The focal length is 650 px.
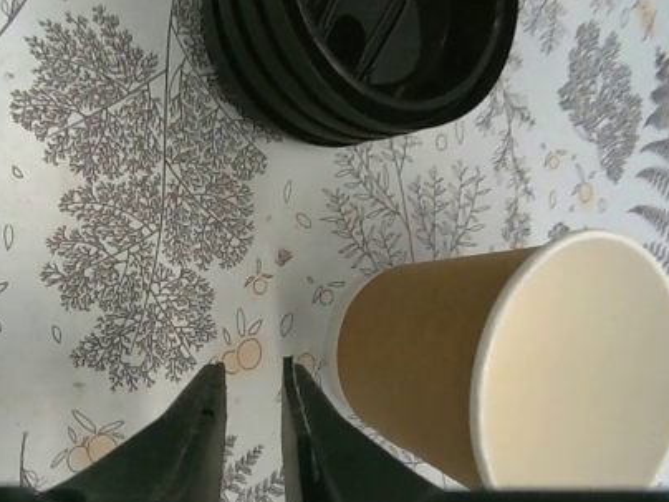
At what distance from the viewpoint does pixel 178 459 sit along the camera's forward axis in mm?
87

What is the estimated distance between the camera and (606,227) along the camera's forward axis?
0.33m

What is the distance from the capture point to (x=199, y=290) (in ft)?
0.72

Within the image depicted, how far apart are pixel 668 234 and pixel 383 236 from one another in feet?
0.60

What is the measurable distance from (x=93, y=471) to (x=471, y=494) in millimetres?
64

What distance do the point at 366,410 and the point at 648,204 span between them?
0.21 meters

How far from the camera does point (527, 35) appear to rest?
302 millimetres

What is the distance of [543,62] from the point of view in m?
0.31

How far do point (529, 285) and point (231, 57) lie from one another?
0.354 ft

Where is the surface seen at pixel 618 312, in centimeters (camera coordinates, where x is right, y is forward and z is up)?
(8.2, 19.8, -1.8)

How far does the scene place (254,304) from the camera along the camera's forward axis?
230 millimetres

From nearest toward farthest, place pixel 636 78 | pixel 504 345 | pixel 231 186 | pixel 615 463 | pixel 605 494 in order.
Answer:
pixel 605 494
pixel 504 345
pixel 615 463
pixel 231 186
pixel 636 78

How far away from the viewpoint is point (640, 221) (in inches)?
13.71

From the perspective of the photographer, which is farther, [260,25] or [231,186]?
[231,186]

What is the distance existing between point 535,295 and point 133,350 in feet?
0.41

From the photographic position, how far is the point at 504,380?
172 mm

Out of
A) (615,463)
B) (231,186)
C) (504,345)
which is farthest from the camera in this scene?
(231,186)

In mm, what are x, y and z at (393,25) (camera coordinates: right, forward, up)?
(18, 211, 70)

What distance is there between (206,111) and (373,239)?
8.2cm

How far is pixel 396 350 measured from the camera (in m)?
0.20

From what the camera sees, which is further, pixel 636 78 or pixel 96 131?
pixel 636 78

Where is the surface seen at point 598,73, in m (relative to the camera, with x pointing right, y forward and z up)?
(0.124, 0.328, 0.083)

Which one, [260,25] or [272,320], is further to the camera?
[272,320]
